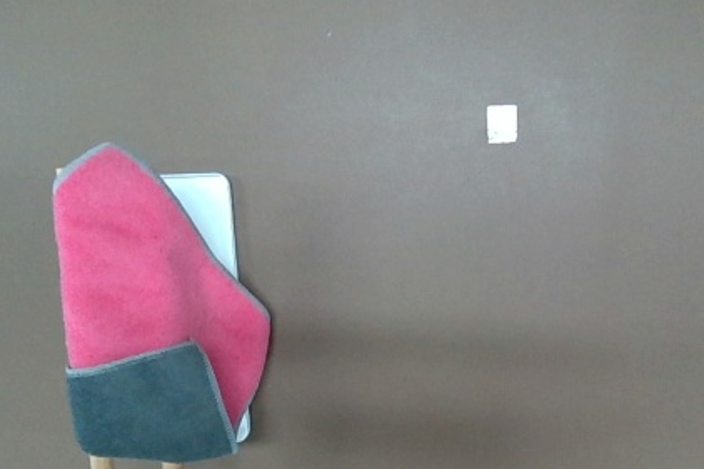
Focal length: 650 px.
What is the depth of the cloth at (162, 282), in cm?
48.1
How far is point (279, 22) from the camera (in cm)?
53.5
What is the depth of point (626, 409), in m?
0.58
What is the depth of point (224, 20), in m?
0.54
